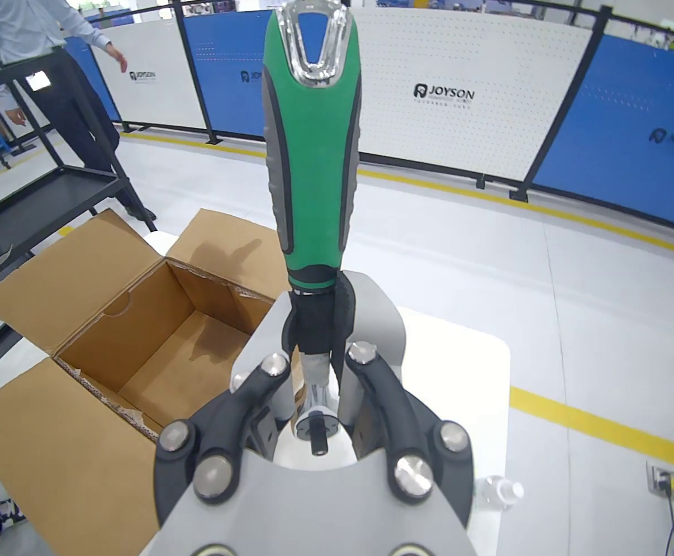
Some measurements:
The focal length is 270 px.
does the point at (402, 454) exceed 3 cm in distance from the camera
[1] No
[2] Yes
[2]
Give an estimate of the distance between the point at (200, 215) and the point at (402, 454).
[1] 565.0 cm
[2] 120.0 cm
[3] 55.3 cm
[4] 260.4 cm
[3]
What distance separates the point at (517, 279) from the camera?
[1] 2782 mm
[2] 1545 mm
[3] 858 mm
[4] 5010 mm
[2]
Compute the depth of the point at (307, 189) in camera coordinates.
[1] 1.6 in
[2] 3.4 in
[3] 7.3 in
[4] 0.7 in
[2]
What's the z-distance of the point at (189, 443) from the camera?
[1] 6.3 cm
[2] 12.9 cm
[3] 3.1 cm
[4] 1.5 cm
[1]
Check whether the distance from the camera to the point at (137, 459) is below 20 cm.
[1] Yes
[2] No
[2]
